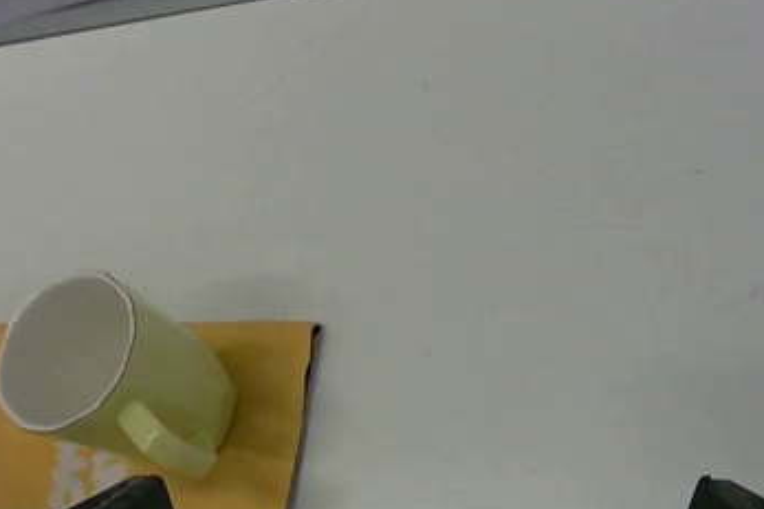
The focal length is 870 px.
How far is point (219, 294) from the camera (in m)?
0.532
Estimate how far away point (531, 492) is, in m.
0.423
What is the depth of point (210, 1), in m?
0.633
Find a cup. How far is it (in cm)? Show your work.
Position in the image: (95, 369)
Edges: (5, 335), (234, 399)
Span in the image = √((234 - 5)² + (399 - 335)²) = 238 px
True span ≈ 12.1 cm
Depth = focal length × true span / span in the image = 870 × 12.1 / 238 = 44.2 cm
